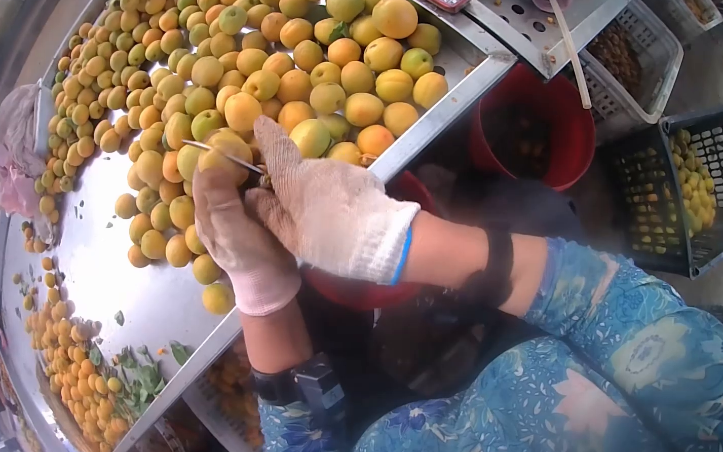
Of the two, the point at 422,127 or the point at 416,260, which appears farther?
the point at 422,127

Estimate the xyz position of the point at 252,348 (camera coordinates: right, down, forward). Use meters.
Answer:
(-0.096, 0.106, 0.248)

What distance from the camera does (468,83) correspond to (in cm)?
29.6

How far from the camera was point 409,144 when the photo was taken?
307 millimetres

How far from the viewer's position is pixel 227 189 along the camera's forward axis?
216 millimetres

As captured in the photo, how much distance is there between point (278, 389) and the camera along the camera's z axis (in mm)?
242

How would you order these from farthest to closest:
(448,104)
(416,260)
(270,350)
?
(448,104) → (270,350) → (416,260)

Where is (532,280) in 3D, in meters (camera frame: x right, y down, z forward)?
(0.127, 0.040, 0.207)

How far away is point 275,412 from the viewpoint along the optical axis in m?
0.246

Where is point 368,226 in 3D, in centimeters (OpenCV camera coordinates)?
(0.5, 0.0, 21.5)

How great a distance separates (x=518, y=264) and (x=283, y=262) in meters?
0.182

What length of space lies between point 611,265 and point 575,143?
0.434 m

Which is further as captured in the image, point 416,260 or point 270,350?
point 270,350

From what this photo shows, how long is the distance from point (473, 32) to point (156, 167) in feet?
1.418

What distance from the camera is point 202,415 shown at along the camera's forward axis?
57.3 centimetres

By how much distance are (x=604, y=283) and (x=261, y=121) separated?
0.308 metres

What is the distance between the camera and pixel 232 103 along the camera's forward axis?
310mm

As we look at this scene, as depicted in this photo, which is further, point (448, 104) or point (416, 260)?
point (448, 104)

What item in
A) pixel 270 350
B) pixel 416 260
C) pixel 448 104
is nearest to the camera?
pixel 416 260

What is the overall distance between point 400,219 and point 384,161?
10.7 cm

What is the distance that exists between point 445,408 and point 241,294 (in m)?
0.206

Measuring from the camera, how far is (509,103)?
644 millimetres

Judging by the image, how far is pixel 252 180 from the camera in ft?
0.773
